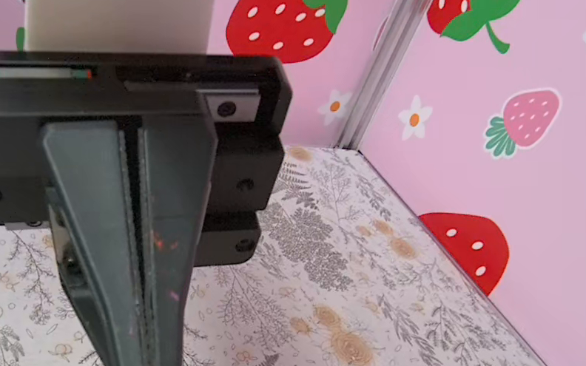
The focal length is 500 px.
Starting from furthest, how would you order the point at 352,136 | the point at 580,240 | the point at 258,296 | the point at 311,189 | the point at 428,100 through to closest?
1. the point at 352,136
2. the point at 428,100
3. the point at 311,189
4. the point at 580,240
5. the point at 258,296

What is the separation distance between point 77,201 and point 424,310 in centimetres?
55.0

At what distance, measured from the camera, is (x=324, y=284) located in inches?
22.76

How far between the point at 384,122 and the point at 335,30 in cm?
16.7

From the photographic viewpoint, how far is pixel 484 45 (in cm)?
76.3

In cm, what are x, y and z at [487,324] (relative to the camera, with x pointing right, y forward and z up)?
(22.7, 63.2, -16.4)

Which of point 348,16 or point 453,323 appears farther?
point 348,16

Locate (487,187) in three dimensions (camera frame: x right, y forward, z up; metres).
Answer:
(0.252, 0.736, -0.013)

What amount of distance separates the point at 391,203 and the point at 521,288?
0.667ft

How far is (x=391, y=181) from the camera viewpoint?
2.876 ft

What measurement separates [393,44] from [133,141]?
0.786 meters

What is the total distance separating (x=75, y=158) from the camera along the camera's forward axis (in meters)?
0.119

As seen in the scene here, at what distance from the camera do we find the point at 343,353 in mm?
502

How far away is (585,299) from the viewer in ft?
2.032

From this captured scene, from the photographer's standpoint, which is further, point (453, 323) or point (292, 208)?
point (292, 208)

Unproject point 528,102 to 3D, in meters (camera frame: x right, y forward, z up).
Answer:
(0.281, 0.703, 0.085)

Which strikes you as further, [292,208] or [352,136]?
[352,136]

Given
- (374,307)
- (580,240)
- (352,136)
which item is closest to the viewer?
(374,307)

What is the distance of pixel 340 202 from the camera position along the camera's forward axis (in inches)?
29.20

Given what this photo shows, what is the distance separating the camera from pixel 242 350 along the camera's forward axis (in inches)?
17.80

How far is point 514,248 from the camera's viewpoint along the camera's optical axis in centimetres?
69.4

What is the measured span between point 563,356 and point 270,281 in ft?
1.176

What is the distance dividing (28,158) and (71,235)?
0.095ft
